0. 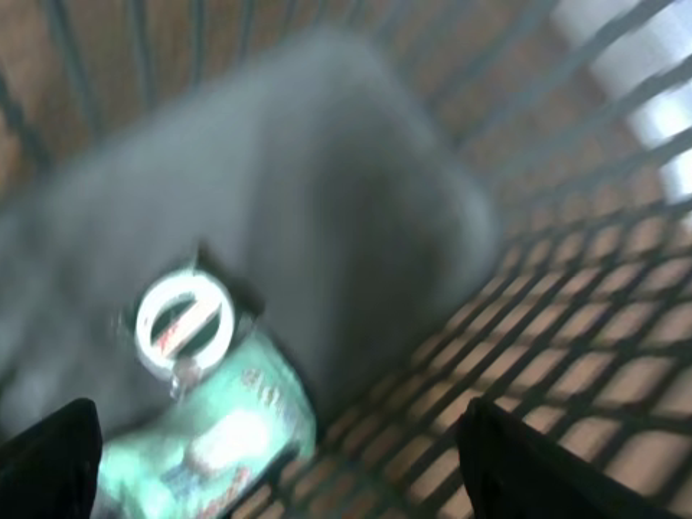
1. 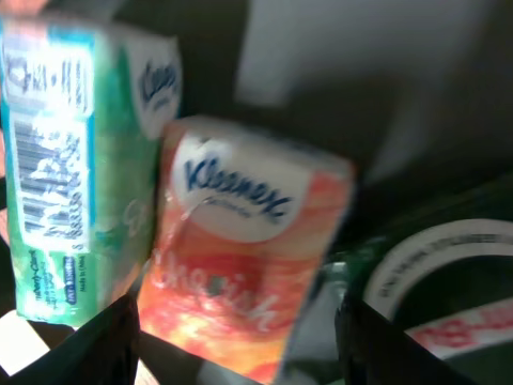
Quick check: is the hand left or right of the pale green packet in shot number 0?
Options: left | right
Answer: right
